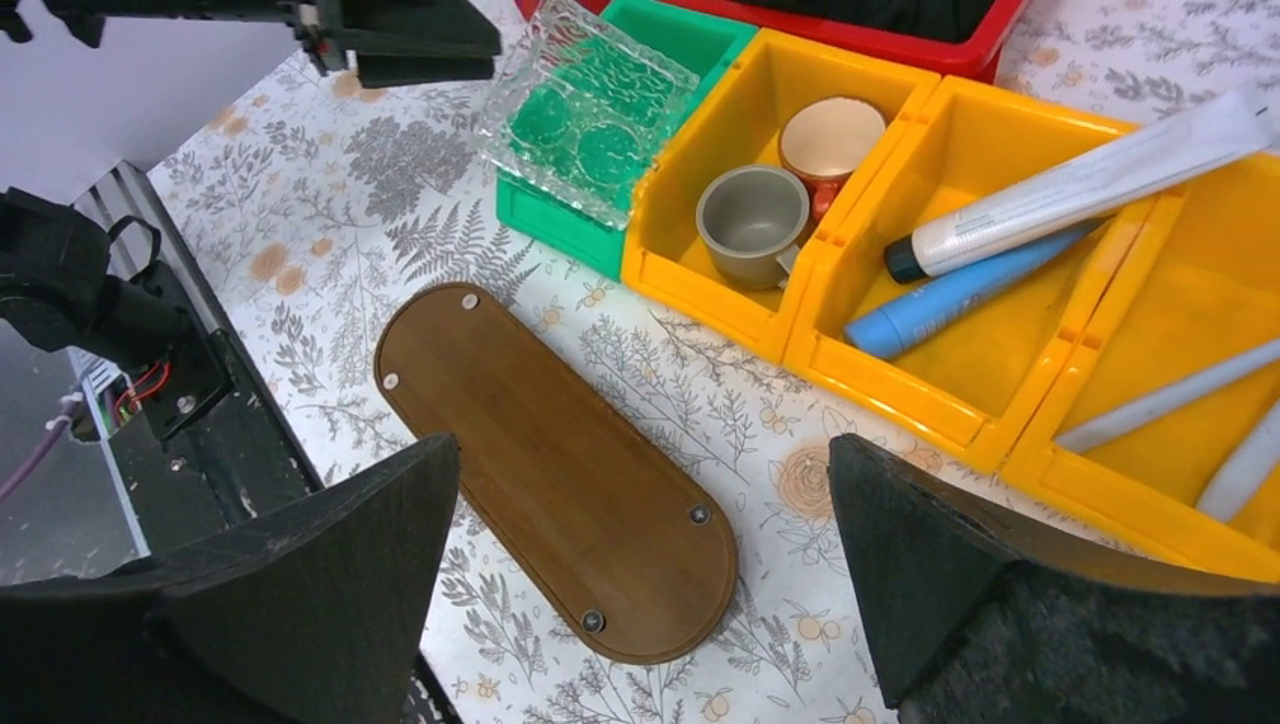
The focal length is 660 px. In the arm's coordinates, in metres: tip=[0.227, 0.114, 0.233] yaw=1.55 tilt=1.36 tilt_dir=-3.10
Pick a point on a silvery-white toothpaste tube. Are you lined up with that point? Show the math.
Silvery-white toothpaste tube: pixel (1193, 142)
Spot straight below the gripper: (768, 593)
Error right in the picture ≈ 0.211 m
Error up in the picture ≈ 0.163 m
Picture right, in the arm's axes = (cos(yaw), sin(yaw)) = (cos(1.55), sin(1.55)) = (0.021, 1.000)
Picture up, in the arm's axes = (-sin(yaw), cos(yaw)) = (-1.000, 0.021)
Move = error right × picture right + error up × picture up = 0.211 × (0.021, 1.000) + 0.163 × (-1.000, 0.021) = (-0.159, 0.214) m
Target = tip + move = (0.227, 0.114) + (-0.159, 0.214) = (0.068, 0.328) m
Length of the move = √((-0.159)² + 0.214²) = 0.267 m
Lined up (within 0.02 m)? 0.267 ≥ 0.02, so no
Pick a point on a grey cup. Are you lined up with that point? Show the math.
Grey cup: pixel (753, 204)
Spot straight below the gripper: (768, 593)
Error right in the picture ≈ 0.015 m, ignoring height (the point only appears left of the landing spot because of the viewpoint)
Error up in the picture ≈ 0.225 m
Picture right, in the arm's axes = (cos(yaw), sin(yaw)) = (cos(1.55), sin(1.55)) = (0.021, 1.000)
Picture up, in the arm's axes = (-sin(yaw), cos(yaw)) = (-1.000, 0.021)
Move = error right × picture right + error up × picture up = 0.015 × (0.021, 1.000) + 0.225 × (-1.000, 0.021) = (-0.225, 0.020) m
Target = tip + move = (0.227, 0.114) + (-0.225, 0.020) = (0.002, 0.134) m
Length of the move = √((-0.225)² + 0.020²) = 0.226 m
Lined up (within 0.02 m)? 0.226 ≥ 0.02, so no
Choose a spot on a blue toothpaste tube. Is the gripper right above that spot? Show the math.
Blue toothpaste tube: pixel (909, 317)
Spot straight below the gripper: (768, 593)
Error right in the picture ≈ 0.092 m
Error up in the picture ≈ 0.134 m
Picture right, in the arm's axes = (cos(yaw), sin(yaw)) = (cos(1.55), sin(1.55)) = (0.021, 1.000)
Picture up, in the arm's axes = (-sin(yaw), cos(yaw)) = (-1.000, 0.021)
Move = error right × picture right + error up × picture up = 0.092 × (0.021, 1.000) + 0.134 × (-1.000, 0.021) = (-0.132, 0.095) m
Target = tip + move = (0.227, 0.114) + (-0.132, 0.095) = (0.095, 0.209) m
Length of the move = √((-0.132)² + 0.095²) = 0.163 m
Lined up (within 0.02 m)? 0.163 ≥ 0.02, so no
